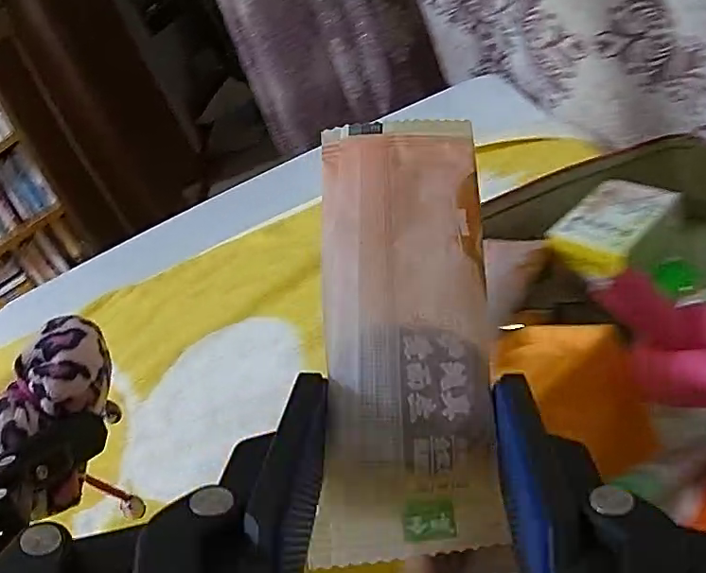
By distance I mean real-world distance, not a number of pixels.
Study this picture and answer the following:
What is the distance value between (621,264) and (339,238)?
0.154 metres

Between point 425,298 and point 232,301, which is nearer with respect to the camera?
point 425,298

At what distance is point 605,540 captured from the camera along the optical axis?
7.0 cm

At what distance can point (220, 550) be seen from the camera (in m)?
0.076

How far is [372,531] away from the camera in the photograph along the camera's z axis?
11.0 cm

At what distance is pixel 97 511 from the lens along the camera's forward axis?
0.318 m

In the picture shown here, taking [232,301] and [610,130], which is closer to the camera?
[610,130]

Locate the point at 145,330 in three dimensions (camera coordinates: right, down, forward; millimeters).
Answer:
(-180, 40, 480)

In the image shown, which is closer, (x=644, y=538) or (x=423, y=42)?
(x=644, y=538)

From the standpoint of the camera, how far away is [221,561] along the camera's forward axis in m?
0.074

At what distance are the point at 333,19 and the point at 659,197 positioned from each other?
592 mm

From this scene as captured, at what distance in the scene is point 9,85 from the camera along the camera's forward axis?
4.464 feet

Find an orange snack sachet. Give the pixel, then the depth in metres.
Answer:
(407, 336), 0.120 metres

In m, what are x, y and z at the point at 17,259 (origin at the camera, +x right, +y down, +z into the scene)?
(-1.067, -0.065, 1.622)

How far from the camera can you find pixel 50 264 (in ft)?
5.431

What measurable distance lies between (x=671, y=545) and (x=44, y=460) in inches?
7.48

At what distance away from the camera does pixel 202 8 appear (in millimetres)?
3518

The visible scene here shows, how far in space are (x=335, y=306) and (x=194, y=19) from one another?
3.976 m
